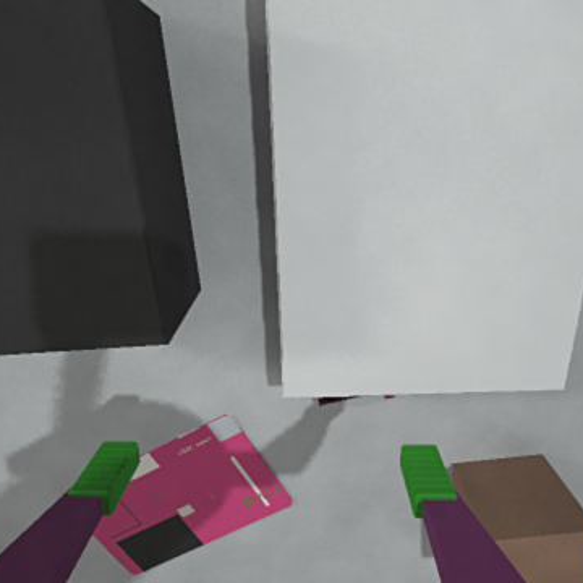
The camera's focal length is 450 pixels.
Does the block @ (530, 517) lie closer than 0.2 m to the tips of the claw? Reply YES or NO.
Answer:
YES.
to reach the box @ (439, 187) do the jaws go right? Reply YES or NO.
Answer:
YES.
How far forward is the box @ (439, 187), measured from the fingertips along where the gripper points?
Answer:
3.4 cm.
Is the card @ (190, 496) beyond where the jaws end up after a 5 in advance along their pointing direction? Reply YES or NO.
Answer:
NO.
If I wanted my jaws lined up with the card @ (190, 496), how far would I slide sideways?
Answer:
4.1 cm to the left.
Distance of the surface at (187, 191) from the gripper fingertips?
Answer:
8.8 cm.
